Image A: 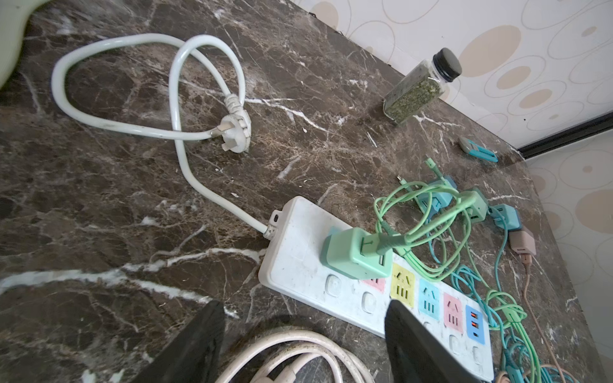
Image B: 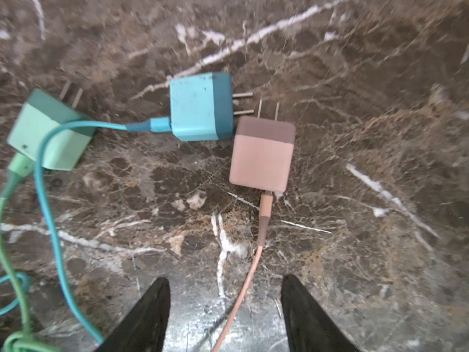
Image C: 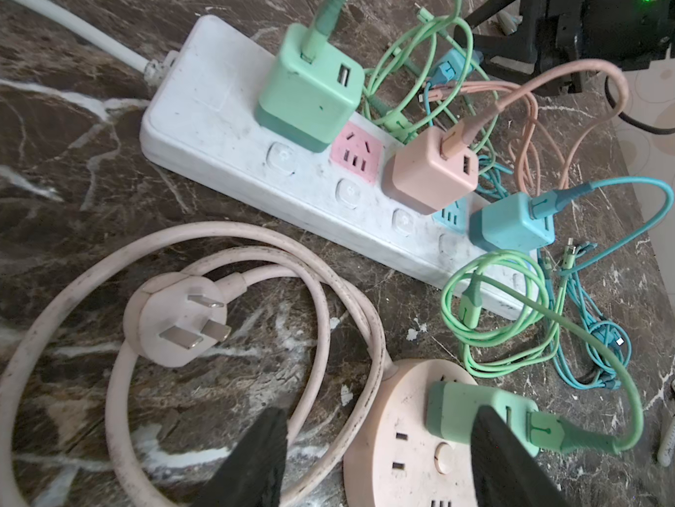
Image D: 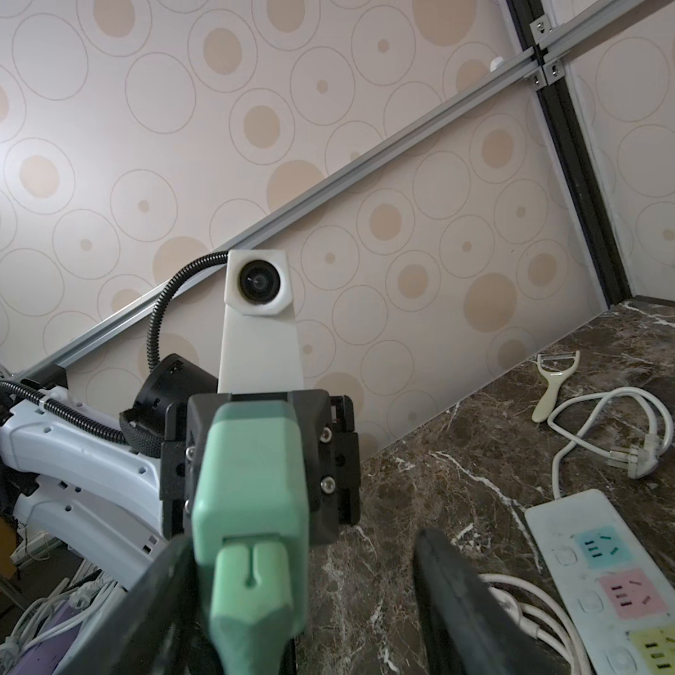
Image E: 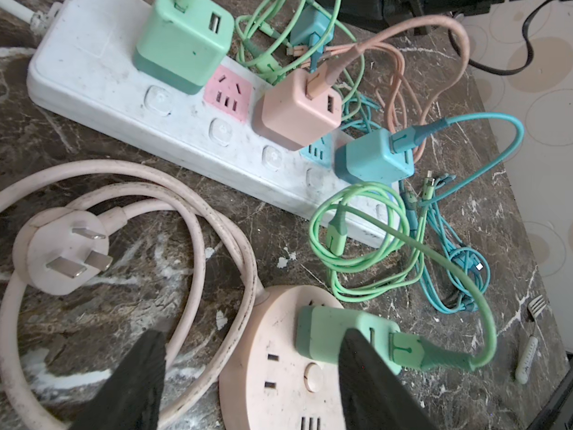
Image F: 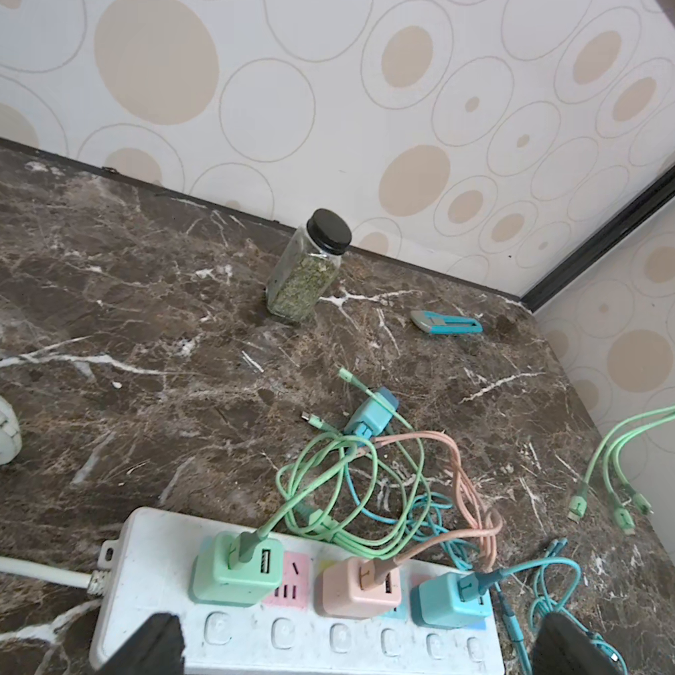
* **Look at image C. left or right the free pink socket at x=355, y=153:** left
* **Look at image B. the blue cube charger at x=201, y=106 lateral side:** left
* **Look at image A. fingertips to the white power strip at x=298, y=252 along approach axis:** 8 centimeters
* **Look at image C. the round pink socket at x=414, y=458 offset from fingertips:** right by 2 centimeters, then down by 9 centimeters, then forward by 5 centimeters
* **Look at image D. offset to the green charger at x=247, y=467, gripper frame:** left by 1 centimeter, then up by 2 centimeters, then forward by 1 centimeter
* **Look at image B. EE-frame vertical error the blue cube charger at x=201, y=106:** up by 6 centimeters
